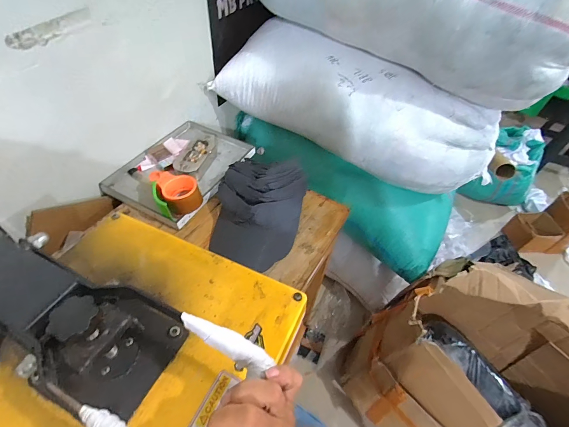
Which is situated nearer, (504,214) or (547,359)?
(547,359)

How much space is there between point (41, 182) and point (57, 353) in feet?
1.643

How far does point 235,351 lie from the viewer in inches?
12.00

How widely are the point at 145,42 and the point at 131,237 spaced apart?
0.526m

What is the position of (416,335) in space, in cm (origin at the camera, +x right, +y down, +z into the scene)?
(38.3, 35.5, 89.5)

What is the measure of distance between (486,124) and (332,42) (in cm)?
51.7

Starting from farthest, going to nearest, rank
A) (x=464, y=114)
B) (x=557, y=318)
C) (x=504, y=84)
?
(x=557, y=318) → (x=464, y=114) → (x=504, y=84)

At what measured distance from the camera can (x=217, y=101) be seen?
1.091m

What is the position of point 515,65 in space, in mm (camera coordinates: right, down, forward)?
(537, -344, 718)

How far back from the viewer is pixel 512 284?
37.14 inches

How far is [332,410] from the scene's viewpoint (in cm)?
119.2

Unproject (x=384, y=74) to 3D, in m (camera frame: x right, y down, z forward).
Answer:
(0.290, -0.403, 0.890)

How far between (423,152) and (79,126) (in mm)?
889

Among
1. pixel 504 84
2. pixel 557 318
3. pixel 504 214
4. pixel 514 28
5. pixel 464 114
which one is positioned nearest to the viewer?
pixel 514 28

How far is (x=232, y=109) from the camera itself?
3.896 feet

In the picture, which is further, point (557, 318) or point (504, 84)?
point (557, 318)

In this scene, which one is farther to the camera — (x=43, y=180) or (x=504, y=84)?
(x=504, y=84)

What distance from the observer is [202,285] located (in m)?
0.463

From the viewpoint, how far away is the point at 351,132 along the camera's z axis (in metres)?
0.924

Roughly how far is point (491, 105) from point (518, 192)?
4.504 feet

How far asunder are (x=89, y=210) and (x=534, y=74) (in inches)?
43.77

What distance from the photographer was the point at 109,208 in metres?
0.797

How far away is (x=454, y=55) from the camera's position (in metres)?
0.714
